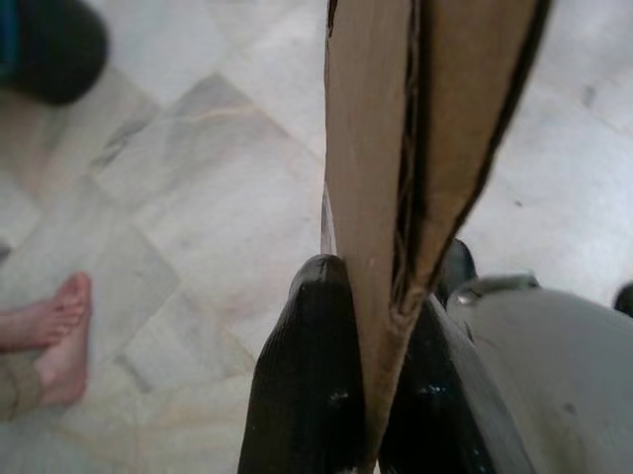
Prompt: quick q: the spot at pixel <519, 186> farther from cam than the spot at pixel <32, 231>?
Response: Nope.

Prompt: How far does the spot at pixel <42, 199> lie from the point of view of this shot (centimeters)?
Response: 85.9

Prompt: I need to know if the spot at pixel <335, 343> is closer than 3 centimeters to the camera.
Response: Nope.

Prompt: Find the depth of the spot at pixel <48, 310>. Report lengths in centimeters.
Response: 75.6

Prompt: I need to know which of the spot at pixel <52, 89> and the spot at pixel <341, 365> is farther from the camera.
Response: spot at pixel <52, 89>

